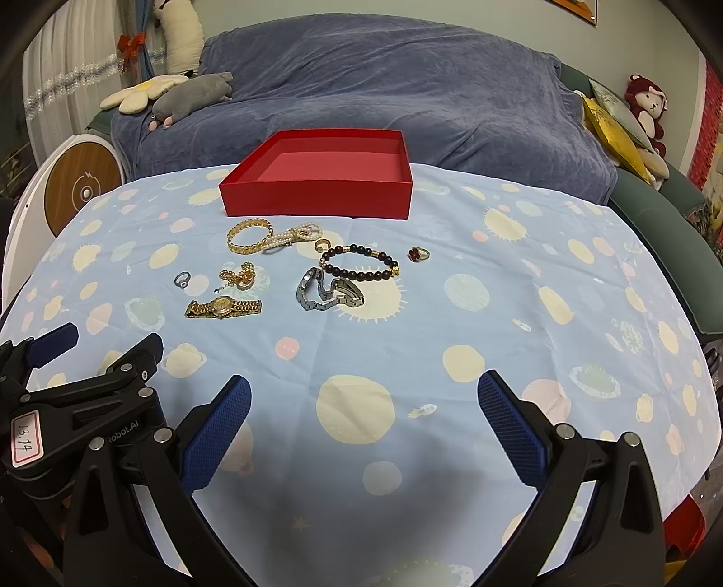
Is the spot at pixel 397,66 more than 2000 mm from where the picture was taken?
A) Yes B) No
B
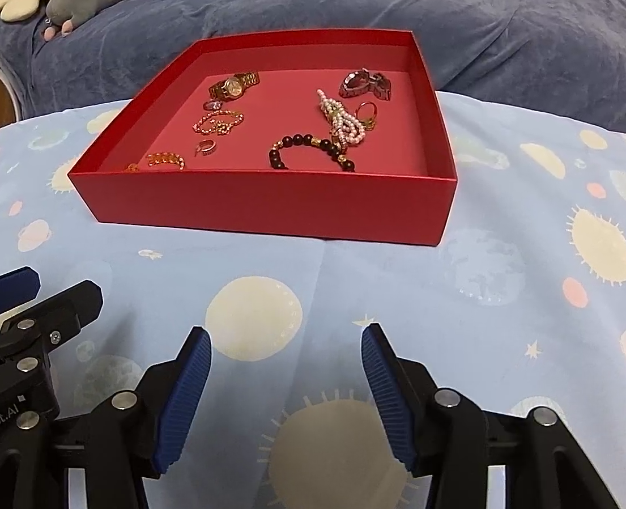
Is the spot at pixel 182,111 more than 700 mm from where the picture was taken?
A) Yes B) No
B
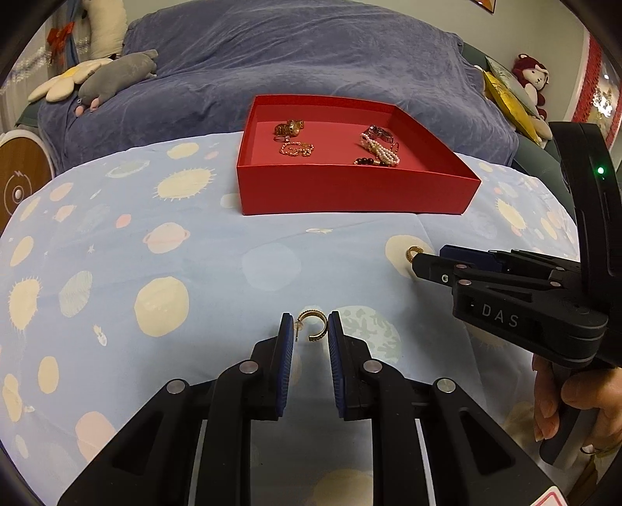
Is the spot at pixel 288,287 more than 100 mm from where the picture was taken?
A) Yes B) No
A
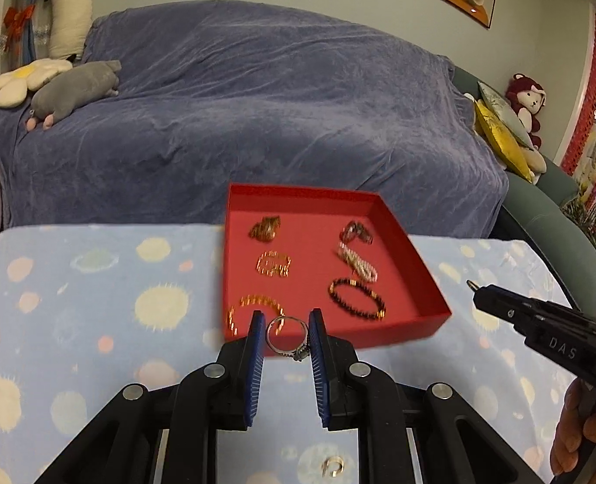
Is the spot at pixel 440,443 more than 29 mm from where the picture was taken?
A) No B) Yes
B
